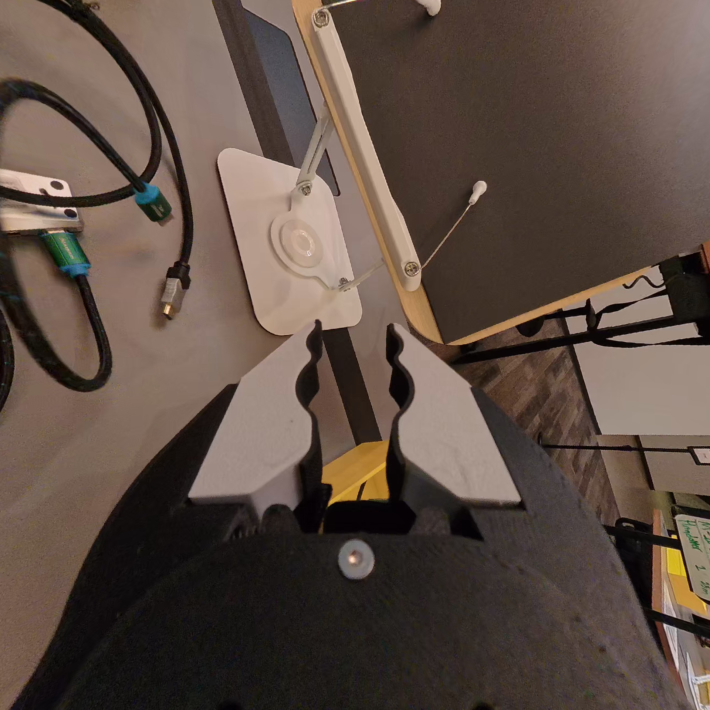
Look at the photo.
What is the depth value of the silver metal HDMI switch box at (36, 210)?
0.213 m

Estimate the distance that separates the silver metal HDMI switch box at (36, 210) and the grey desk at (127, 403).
0.152 m

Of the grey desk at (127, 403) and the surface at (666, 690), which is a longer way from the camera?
the grey desk at (127, 403)

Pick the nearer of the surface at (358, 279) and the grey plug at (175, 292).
the grey plug at (175, 292)

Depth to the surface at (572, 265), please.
0.252 m

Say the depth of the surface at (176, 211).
0.297 m

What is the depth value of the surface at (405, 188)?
0.243 m

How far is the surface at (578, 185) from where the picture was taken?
0.246 m

